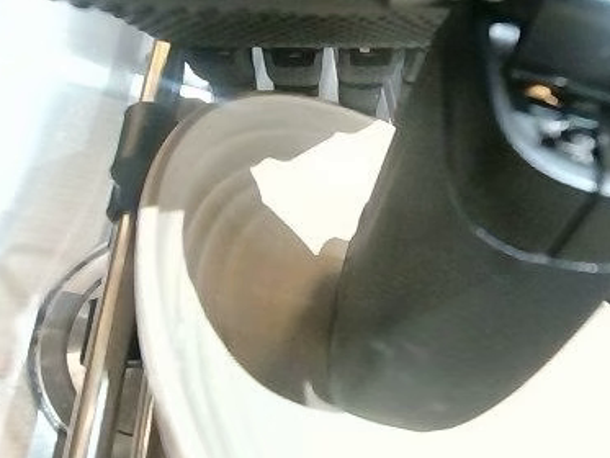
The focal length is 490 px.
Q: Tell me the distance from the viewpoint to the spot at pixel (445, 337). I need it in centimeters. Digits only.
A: 6.4
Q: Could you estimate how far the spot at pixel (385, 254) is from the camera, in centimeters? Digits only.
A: 6.6
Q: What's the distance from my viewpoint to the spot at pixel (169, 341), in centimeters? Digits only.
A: 9.9
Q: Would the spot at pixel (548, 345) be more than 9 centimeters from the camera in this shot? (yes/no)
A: no
